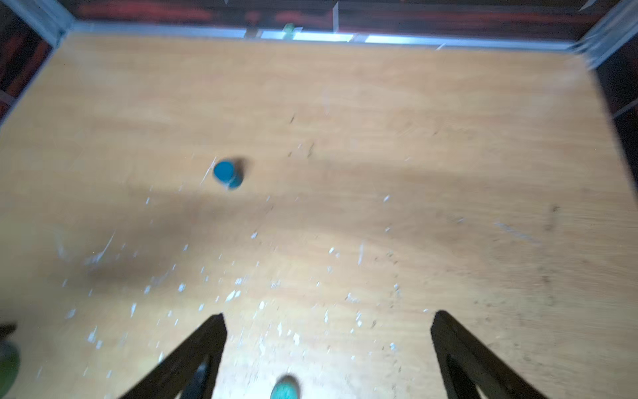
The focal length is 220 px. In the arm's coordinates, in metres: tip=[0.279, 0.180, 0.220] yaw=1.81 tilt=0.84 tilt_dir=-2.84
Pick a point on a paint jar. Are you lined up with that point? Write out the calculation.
Paint jar: pixel (227, 171)
Where the gripper would land if lowered straight down: (333, 303)
Offset right in the image ~ -0.160 m
Offset up in the image ~ 0.169 m
Image right, in the arm's axes = (cos(yaw), sin(yaw)) = (cos(1.81), sin(1.81)) = (-0.237, 0.972)
Image up, in the arm's axes = (-sin(yaw), cos(yaw)) = (-0.972, -0.237)
Move = offset right * image right + offset up * image up = -0.160 * (-0.237, 0.972) + 0.169 * (-0.972, -0.237) = (-0.126, -0.196) m
Target = tip + move = (0.279, 0.180) + (-0.126, -0.196) = (0.153, -0.016) m
Distance to move = sqrt((-0.126)**2 + (-0.196)**2) = 0.233 m
Lined up (within 0.02 m)? 0.233 >= 0.02, so no
